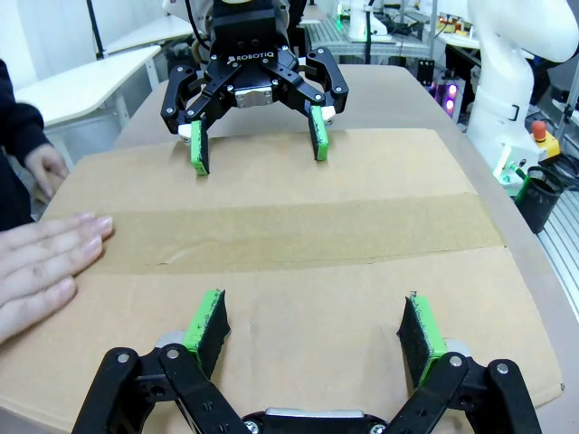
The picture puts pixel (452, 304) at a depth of 15.2 centimetres.
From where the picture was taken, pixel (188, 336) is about 11.5 centimetres away.
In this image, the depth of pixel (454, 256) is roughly 17.4 centimetres.
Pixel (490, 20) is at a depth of 43.1 centimetres.
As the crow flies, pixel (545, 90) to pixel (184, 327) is 268.9 centimetres.
